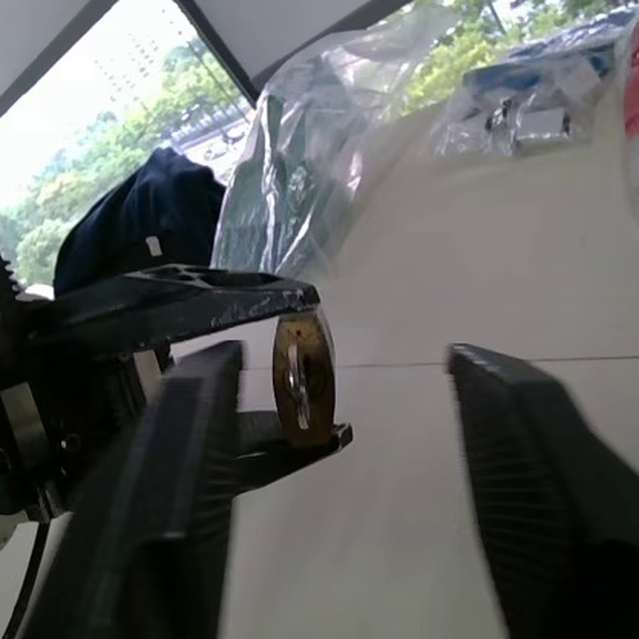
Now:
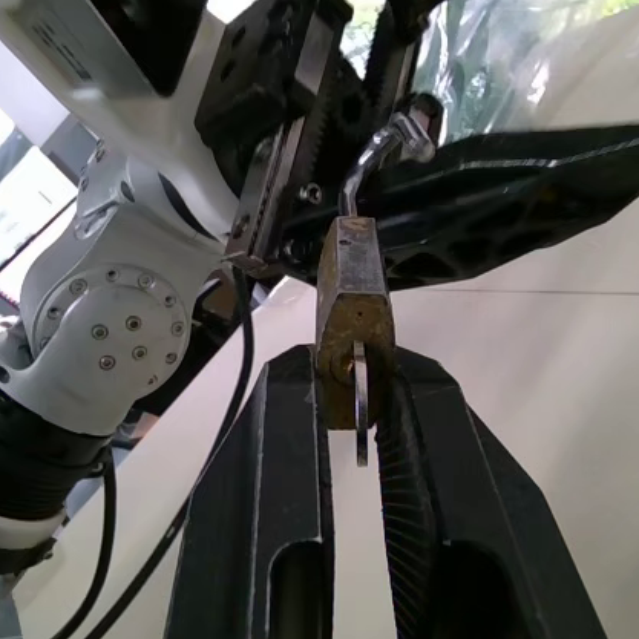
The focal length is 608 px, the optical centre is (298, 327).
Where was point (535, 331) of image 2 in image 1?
[357, 404]
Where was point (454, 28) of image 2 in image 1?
[275, 128]
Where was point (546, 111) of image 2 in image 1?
[361, 198]
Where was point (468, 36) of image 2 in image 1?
[289, 133]
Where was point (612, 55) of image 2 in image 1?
[410, 150]
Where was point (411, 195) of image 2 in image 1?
moved
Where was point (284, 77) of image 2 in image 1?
moved
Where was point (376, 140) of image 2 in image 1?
moved
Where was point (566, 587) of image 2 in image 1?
on the gripper
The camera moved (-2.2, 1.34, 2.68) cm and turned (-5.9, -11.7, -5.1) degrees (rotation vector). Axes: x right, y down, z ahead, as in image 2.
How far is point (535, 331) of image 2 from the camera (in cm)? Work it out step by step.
In image 1: (357, 404)
Lens distortion: small
With the camera's turn undone = (357, 404) rotated by (5.9, 11.7, 5.1) degrees = (481, 353)
Shift in x = 481 - 535 = -54 px
Pixels from centre = 481 - 298 = 183 px
Depth = (focal length * move right - pixels from centre * move ahead) / shift = (608 * (-2.2) - 183 * 2.68) / (-54) = (-1337.6 - 490.44) / (-54) = -1828.04 / (-54) = 33.9 cm
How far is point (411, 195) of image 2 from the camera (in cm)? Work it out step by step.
In image 1: it moved, so can't triangulate
Depth by eye ~ 11.9 cm
